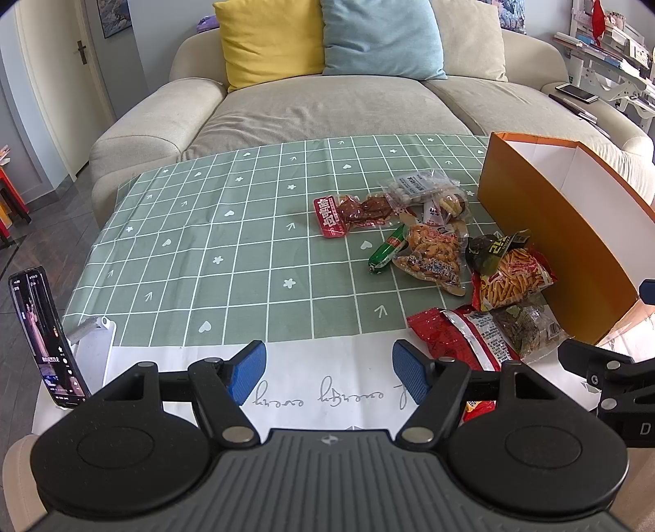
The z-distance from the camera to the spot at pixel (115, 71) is 166.0 centimetres.
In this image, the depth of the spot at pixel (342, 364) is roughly 27.6 centimetres.
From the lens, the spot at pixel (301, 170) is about 50.4 centimetres away.
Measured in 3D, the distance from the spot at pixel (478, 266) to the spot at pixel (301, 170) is 33.5 centimetres.
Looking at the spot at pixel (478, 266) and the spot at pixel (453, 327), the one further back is the spot at pixel (478, 266).
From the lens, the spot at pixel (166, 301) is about 33.5 centimetres away.
